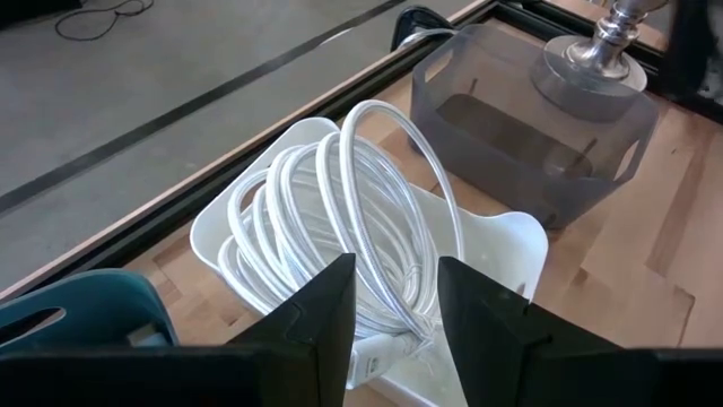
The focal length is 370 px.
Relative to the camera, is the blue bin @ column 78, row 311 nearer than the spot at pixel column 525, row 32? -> yep
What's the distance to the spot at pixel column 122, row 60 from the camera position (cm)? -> About 189.5 cm.
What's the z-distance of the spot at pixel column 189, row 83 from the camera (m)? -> Estimated at 1.830 m.
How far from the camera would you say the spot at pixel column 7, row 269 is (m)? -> About 1.202 m.
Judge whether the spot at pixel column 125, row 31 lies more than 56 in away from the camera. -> yep
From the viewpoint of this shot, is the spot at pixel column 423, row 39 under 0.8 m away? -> yep
